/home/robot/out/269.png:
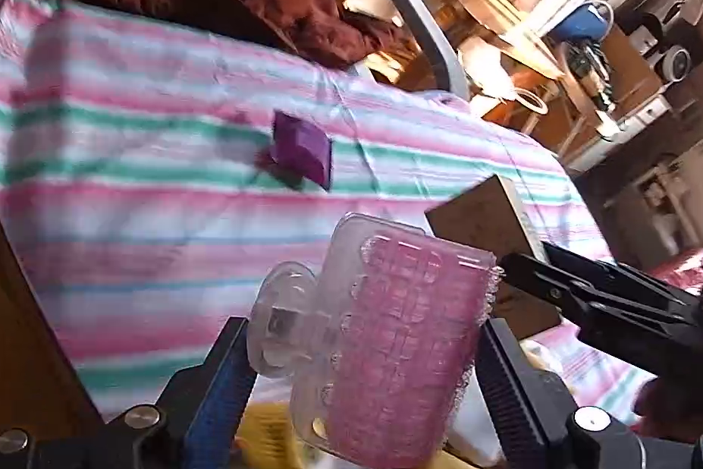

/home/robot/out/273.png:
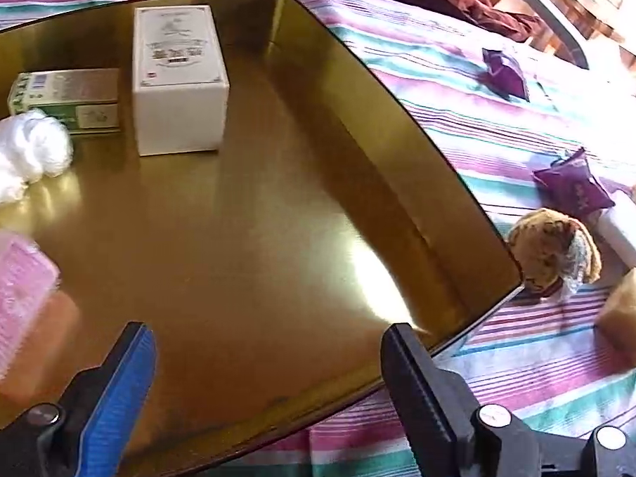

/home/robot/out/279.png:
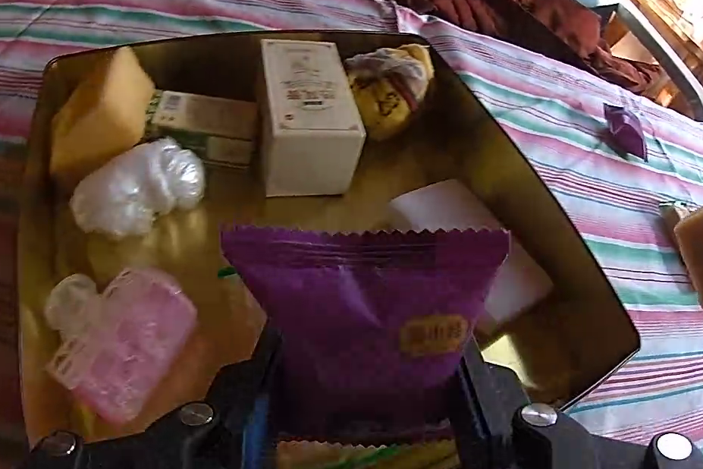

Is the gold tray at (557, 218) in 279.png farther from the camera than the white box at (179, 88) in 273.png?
yes
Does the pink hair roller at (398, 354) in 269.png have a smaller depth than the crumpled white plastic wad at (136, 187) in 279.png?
yes
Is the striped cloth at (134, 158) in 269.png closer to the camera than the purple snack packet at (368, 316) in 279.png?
no
